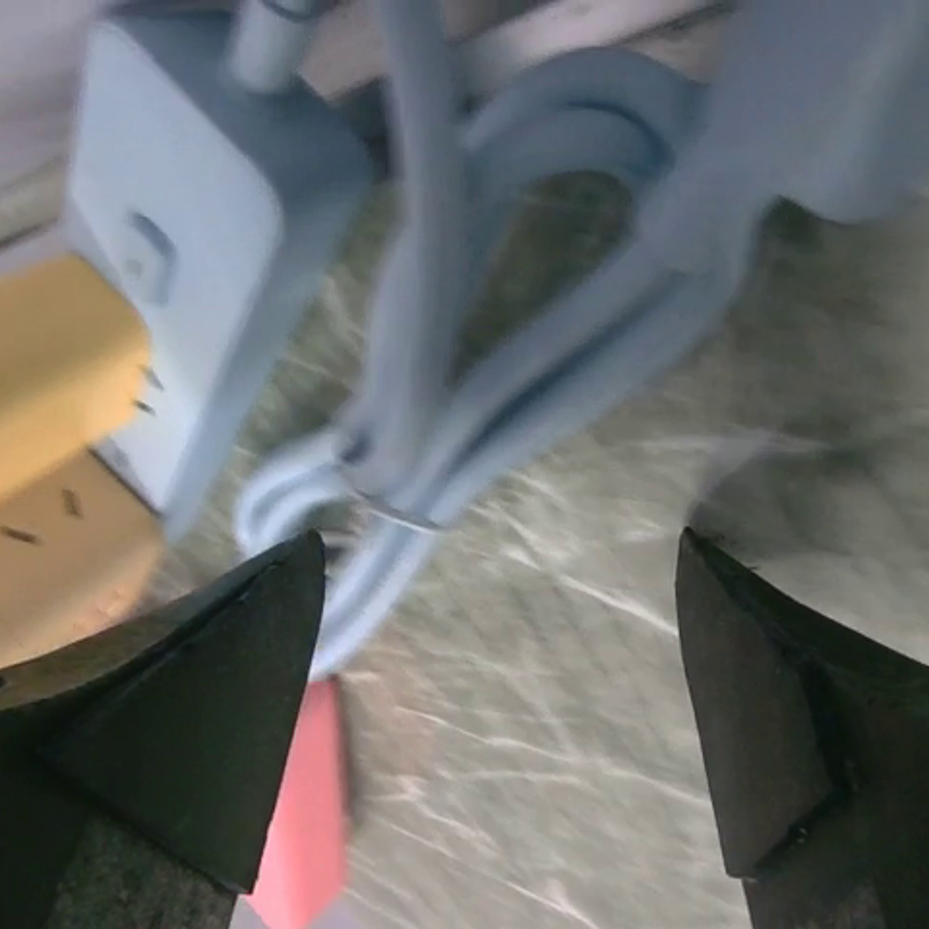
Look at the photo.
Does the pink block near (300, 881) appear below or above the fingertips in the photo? Below
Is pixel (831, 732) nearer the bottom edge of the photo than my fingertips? Yep
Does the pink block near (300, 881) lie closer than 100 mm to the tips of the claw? Nope
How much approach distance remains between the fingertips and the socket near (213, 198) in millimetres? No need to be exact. About 28 mm
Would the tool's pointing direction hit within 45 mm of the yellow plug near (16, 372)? Nope
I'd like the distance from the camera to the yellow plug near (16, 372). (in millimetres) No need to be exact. About 142 mm
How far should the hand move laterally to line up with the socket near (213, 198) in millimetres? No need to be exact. 44 mm to the left
